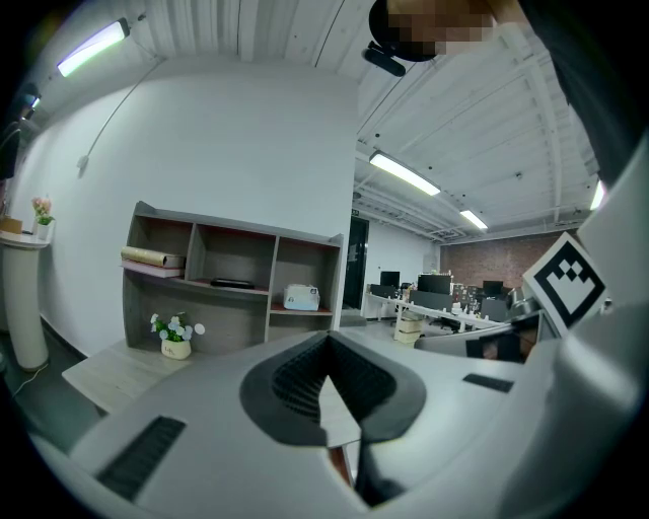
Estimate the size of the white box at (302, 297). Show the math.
Physical size ~ 13.7 cm
Edges: (284, 296), (320, 299)
Size in the image = sqrt((320 - 284)**2 + (299 - 296)**2) = 36 px
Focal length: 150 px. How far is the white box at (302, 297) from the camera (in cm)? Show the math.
Depth = focal length * physical size / size in the image = 150 * 13.7 / 36 = 57.1 cm
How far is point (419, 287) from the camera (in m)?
2.361
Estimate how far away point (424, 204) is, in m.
2.995
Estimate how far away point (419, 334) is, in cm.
248.6
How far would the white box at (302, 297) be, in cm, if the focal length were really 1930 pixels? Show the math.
Depth = focal length * physical size / size in the image = 1930 * 13.7 / 36 = 734.5 cm
